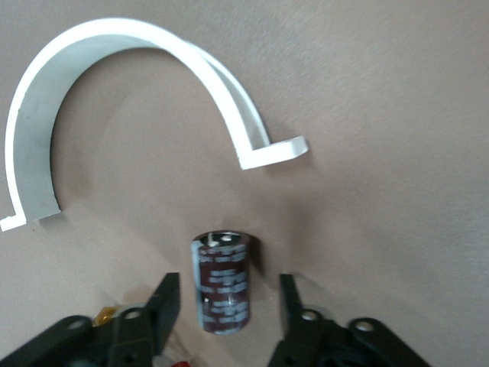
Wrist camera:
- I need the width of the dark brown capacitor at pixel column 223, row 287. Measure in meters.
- Close to 0.028 m.
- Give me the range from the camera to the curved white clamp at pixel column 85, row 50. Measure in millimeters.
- Estimated at 160 mm.
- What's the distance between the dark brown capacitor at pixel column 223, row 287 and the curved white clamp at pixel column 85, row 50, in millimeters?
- Roughly 146 mm.
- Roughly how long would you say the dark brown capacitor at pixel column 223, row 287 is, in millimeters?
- It's 52 mm long.
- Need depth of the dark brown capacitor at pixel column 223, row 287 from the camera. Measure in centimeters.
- Its depth is about 14.7 cm.
